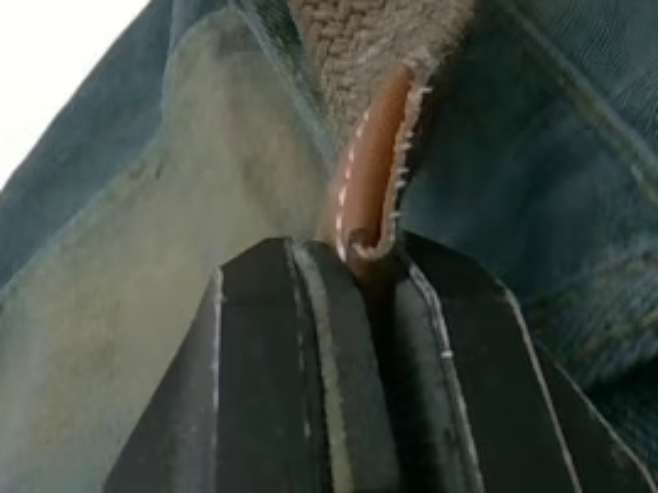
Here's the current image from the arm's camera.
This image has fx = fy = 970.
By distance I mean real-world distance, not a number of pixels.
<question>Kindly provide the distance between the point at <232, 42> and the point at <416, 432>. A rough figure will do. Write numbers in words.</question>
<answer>fourteen centimetres</answer>
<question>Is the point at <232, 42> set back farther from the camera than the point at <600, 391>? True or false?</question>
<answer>true</answer>
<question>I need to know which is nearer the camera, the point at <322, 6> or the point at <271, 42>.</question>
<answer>the point at <322, 6></answer>
